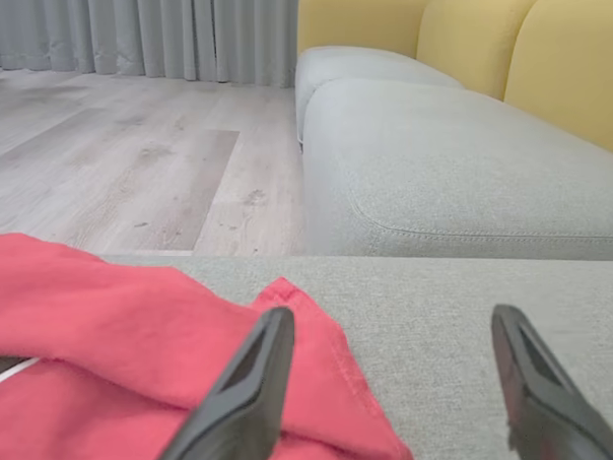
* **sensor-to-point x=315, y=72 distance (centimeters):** 184.9
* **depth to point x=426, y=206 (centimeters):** 56.9
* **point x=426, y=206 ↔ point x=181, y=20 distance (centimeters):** 326.9
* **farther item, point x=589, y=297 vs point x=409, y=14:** point x=409, y=14
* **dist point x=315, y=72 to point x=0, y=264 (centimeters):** 173.4
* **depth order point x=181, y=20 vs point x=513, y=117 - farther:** point x=181, y=20
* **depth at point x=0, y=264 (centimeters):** 21.9
